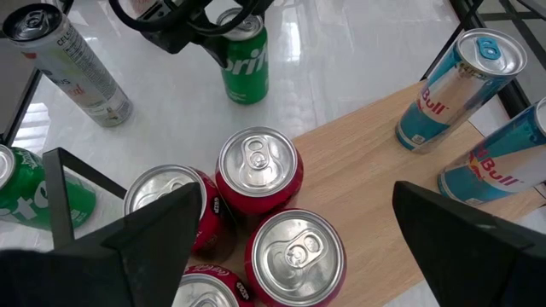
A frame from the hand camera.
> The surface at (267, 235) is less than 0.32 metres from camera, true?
Yes
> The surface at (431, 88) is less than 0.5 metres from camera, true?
Yes
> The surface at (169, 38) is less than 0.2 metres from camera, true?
No
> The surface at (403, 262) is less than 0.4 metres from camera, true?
Yes
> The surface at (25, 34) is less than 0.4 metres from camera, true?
Yes
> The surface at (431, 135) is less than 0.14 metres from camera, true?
No
